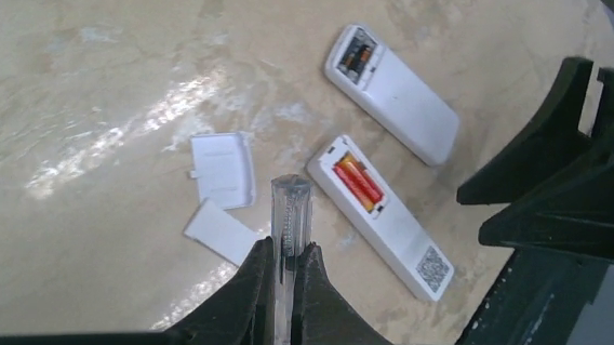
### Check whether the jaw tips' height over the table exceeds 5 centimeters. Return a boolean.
true

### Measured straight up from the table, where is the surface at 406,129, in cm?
It's 1.6 centimeters up.

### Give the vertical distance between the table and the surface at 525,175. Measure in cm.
Its height is 8.4 centimeters.

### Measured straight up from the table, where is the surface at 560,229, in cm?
It's 11.9 centimeters up.

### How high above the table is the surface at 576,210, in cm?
Its height is 12.9 centimeters.

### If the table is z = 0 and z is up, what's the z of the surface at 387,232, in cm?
Its height is 1.8 centimeters.

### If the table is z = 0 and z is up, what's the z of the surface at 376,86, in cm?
It's 1.6 centimeters up.

